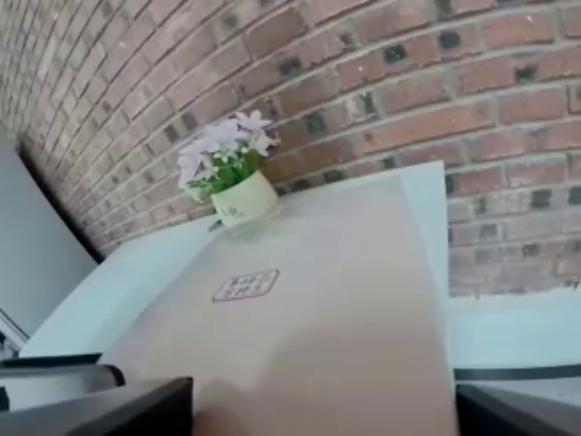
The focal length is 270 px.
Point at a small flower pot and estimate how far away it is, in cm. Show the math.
Pixel: (248, 201)
Endpoints: (218, 214), (272, 188)
Size in the image = sqrt((272 - 218)^2 + (214 - 188)^2) = 60 px
Actual size: about 11.8 cm
Distance from the camera = focal length * actual size / size in the image = 270 * 11.8 / 60 = 53.1 cm
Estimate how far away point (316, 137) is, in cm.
47.2
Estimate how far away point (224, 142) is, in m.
0.405
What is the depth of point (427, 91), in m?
0.360
